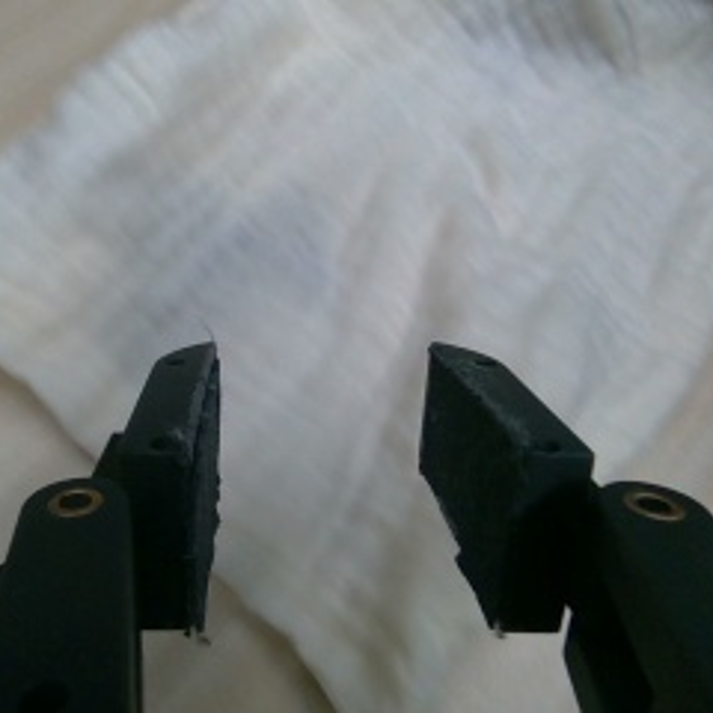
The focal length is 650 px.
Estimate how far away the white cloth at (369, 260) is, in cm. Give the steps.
Actual span ~ 19.6 cm
Endpoints: (73, 88), (656, 427)
Span in the image = sqrt((656 - 73)**2 + (427 - 88)**2) = 674 px
Distance = focal length * actual span / span in the image = 650 * 19.6 / 674 = 18.9 cm
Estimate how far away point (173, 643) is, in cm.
13.9
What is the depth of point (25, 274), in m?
0.173
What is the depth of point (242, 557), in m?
0.147
